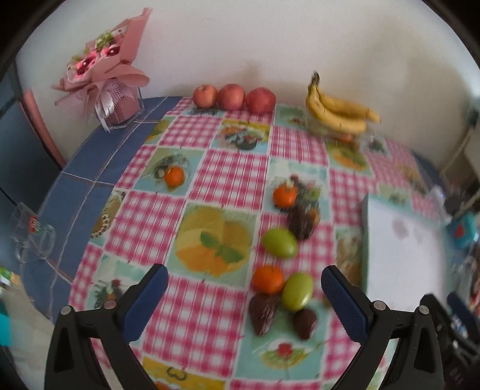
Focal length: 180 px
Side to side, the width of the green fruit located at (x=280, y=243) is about 4.8 centimetres.
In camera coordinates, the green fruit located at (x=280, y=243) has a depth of 23.3 centimetres.
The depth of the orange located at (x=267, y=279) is 20.9 centimetres.
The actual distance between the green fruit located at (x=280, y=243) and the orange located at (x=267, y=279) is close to 5.1 centimetres.
